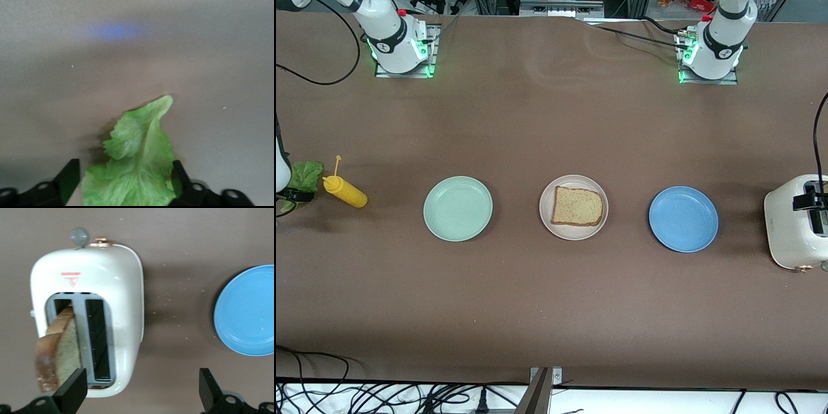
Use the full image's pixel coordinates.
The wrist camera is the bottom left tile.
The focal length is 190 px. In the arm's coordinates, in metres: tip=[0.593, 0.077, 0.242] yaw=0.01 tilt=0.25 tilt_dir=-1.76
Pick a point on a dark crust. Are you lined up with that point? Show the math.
Dark crust: pixel (46, 356)
Going straight down, the gripper lands at: (156, 291)
Error right in the image ~ -0.106 m
Error up in the image ~ -0.008 m
Image right, in the arm's axes = (cos(yaw), sin(yaw)) = (cos(0.01), sin(0.01)) = (1.000, 0.010)
Image up, in the arm's axes = (-sin(yaw), cos(yaw)) = (-0.010, 1.000)
Move = error right * image right + error up * image up = -0.106 * (1.000, 0.010) + (-0.008) * (-0.010, 1.000) = (-0.106, -0.009) m
New position = tip + move = (0.593, 0.077) + (-0.106, -0.009) = (0.487, 0.068) m
Distance to move = sqrt((-0.106)**2 + (-0.009)**2) = 0.106 m
Lined up (within 0.02 m)? 0.106 >= 0.02, so no
